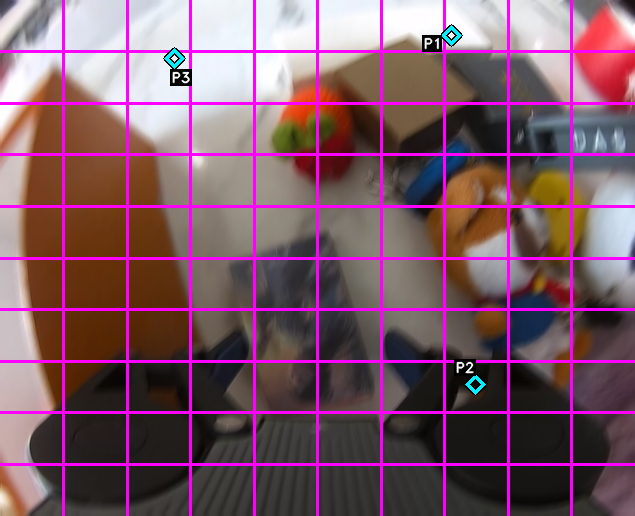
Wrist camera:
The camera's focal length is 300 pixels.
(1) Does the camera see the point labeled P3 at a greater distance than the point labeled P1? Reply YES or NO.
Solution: YES
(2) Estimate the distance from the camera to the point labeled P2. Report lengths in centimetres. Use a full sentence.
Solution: The camera sees the point labeled P2 at a depth of 8.3 cm.
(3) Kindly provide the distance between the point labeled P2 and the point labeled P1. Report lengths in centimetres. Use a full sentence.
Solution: A string stretched from the point labeled P2 to the point labeled P1 would measure 21.4 cm.
